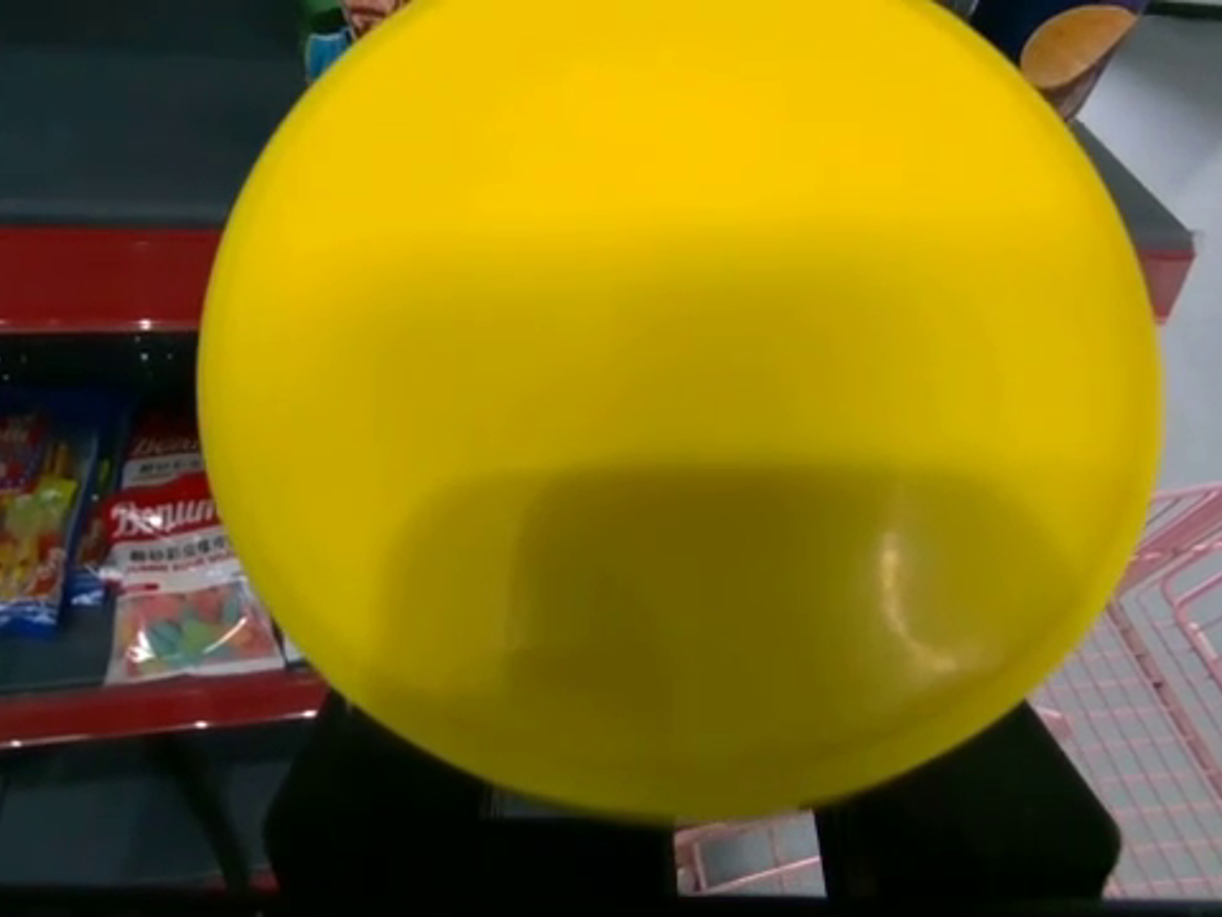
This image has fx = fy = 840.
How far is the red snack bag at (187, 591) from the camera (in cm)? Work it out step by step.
Real span ≈ 16.6 cm
Edges: (178, 477), (195, 673)
Span in the image = √((195 - 178)² + (673 - 477)²) = 197 px
Distance from the camera = focal length · real span / span in the image = 840 · 16.6 / 197 = 70.8 cm
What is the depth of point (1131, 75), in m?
2.479
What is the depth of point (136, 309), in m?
0.326
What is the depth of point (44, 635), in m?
0.644
